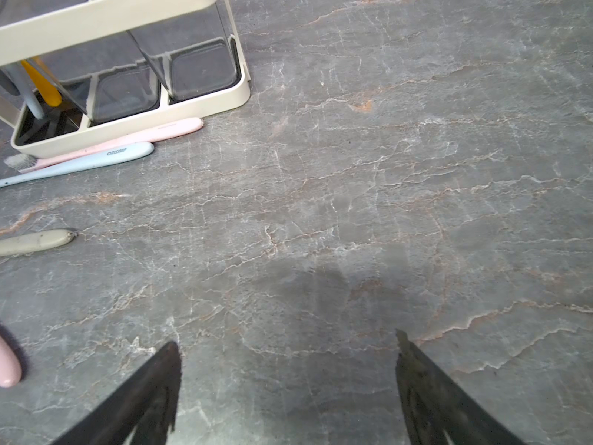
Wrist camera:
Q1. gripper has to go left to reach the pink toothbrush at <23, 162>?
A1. yes

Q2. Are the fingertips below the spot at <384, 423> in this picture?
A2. No.

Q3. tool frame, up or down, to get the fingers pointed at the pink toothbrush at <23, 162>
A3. Move the gripper up.

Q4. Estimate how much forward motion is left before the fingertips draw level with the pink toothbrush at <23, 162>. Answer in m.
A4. 0.165m ahead.

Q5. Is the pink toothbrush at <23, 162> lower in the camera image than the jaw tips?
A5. No.

